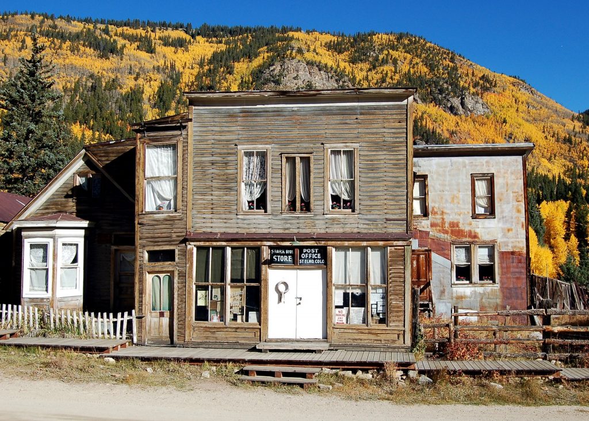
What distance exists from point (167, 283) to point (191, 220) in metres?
2.03

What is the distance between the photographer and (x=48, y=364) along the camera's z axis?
14.8 meters

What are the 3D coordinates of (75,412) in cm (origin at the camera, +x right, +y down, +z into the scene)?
(-427, 393, 1120)

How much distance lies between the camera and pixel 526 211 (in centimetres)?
2348

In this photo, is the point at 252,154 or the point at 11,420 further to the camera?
the point at 252,154

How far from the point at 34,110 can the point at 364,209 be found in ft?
118

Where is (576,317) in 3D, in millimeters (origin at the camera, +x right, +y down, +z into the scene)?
(11987, 4543, 24531)

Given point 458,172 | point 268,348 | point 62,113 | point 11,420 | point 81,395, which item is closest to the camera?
point 11,420

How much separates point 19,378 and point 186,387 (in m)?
4.15

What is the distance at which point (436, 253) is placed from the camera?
24.1 meters

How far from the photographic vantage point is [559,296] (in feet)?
85.2

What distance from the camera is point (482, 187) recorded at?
23.9 meters

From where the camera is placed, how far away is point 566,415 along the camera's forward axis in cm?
1136

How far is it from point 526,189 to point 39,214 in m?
19.5

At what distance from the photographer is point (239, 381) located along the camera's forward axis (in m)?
13.8

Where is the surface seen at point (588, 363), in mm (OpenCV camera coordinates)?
(7536, 3911, 14758)

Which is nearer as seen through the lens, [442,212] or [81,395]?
[81,395]

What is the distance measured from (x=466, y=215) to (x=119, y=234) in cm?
1382

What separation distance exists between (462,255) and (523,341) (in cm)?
910

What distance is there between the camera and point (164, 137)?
17516mm

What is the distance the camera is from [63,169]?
862 inches

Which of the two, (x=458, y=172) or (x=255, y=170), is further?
(x=458, y=172)

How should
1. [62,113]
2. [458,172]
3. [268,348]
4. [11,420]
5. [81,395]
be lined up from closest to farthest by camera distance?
1. [11,420]
2. [81,395]
3. [268,348]
4. [458,172]
5. [62,113]
